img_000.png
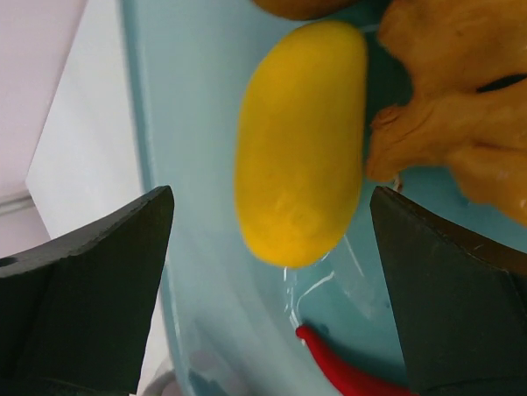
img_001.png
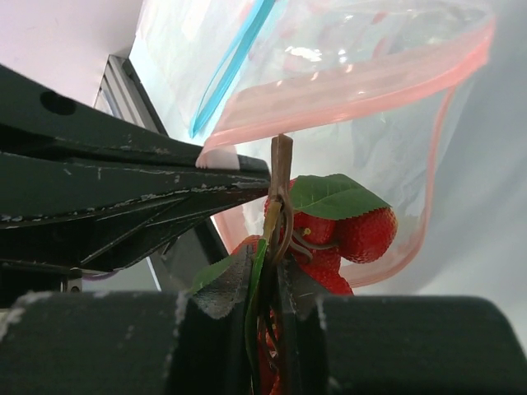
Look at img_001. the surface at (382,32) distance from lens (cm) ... 23.4
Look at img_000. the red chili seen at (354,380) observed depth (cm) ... 21.5
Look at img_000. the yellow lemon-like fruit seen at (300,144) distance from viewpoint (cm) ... 13.1
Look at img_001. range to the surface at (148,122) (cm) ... 49.2
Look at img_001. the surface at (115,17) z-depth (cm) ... 54.6
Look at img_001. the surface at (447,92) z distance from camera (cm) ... 20.4
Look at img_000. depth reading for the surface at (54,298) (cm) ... 7.1
